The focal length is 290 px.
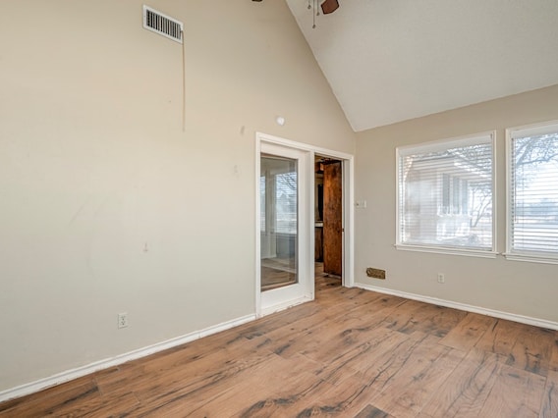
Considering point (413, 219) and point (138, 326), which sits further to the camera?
point (413, 219)

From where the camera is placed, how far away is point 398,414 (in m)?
1.85

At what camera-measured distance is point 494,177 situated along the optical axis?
3596 millimetres

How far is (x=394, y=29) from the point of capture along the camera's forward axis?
336 centimetres

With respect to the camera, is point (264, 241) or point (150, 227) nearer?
point (150, 227)

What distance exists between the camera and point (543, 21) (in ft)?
9.28

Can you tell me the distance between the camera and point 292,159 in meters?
3.93

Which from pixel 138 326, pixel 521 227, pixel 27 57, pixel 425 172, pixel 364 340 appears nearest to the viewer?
pixel 27 57

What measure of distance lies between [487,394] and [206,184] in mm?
2797

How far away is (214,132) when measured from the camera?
295 cm

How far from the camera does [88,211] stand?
7.10 ft

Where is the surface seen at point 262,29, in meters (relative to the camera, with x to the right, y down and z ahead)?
(-0.20, -2.14, 3.43)

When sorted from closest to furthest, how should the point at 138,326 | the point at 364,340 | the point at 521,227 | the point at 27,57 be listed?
1. the point at 27,57
2. the point at 138,326
3. the point at 364,340
4. the point at 521,227

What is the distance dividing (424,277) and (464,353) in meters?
1.60

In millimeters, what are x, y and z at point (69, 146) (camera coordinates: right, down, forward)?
(-1563, -464, 2071)

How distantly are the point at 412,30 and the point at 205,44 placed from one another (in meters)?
2.28

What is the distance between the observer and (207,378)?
2.17 metres

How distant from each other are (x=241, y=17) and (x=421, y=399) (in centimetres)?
389

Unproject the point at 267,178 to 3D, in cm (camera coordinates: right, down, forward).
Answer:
(-15, -39, 363)

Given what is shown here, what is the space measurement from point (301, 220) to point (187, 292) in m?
1.85

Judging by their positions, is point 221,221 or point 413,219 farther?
point 413,219

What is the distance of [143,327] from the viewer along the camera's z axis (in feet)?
8.11

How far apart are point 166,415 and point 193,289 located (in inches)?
45.2
